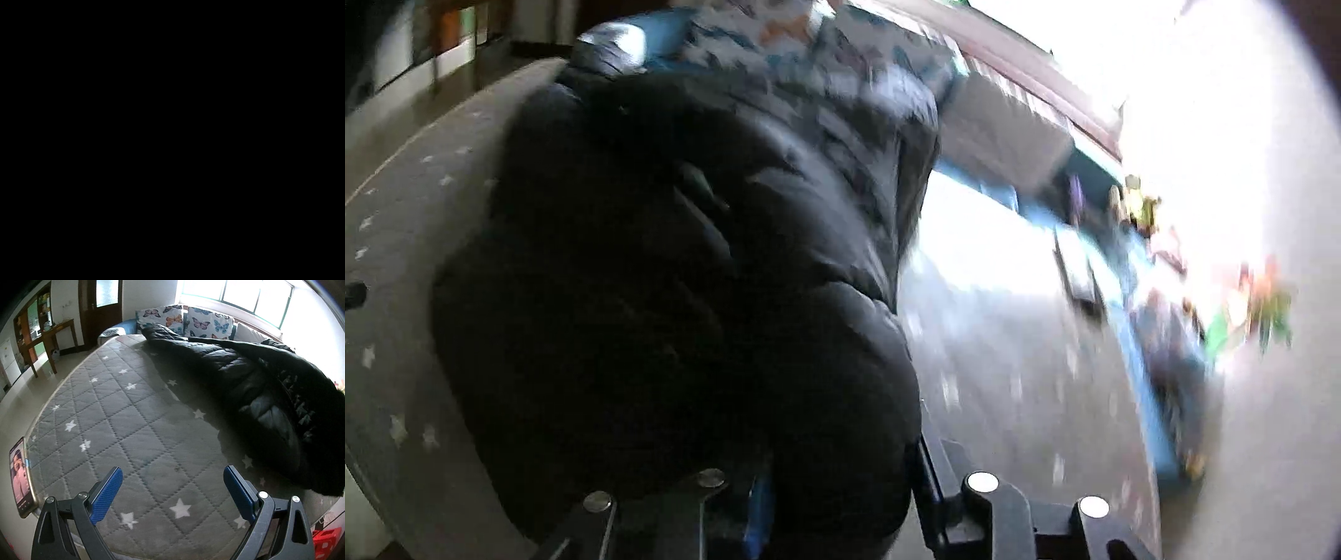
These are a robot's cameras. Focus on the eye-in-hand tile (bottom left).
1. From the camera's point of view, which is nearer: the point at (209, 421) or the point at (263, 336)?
It's the point at (209, 421).
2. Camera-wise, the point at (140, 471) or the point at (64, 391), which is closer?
The point at (140, 471) is closest.
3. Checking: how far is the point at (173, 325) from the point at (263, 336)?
They're about 135.9 centimeters apart.
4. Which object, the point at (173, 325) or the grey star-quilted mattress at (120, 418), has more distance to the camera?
It's the point at (173, 325).
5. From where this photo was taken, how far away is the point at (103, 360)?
About 37.8 centimeters.
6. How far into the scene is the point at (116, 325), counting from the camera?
Around 116.8 centimeters.
